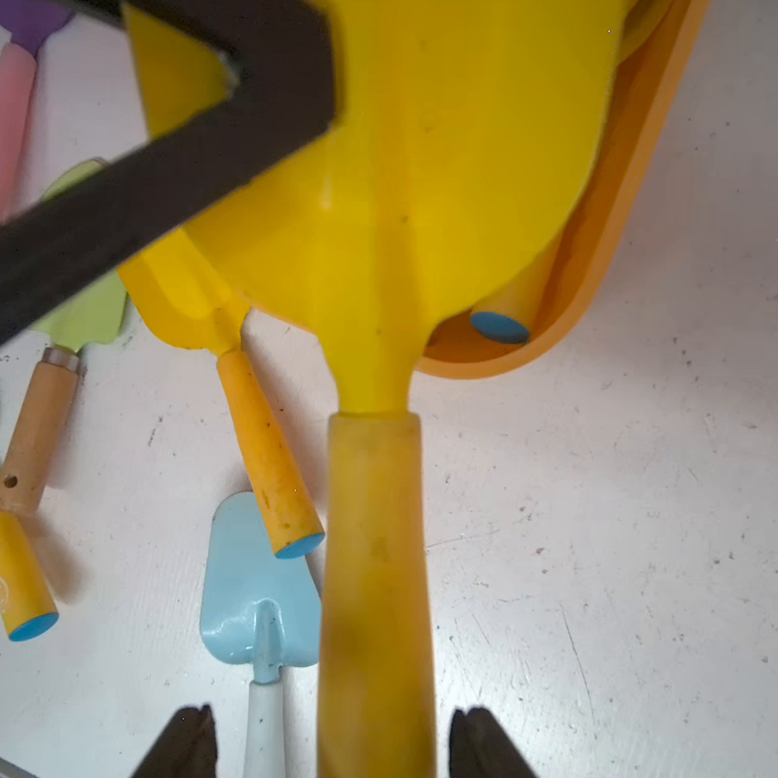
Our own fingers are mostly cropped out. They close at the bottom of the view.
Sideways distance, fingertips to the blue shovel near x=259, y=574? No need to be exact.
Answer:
Roughly 5cm to the left for the blue shovel near x=259, y=574.
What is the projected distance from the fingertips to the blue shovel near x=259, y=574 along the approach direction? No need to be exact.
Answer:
About 16cm.
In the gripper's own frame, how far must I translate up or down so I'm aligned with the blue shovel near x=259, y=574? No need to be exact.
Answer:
For the arm to point straight at the blue shovel near x=259, y=574, its up/down shift in the gripper's own frame is 9cm down.
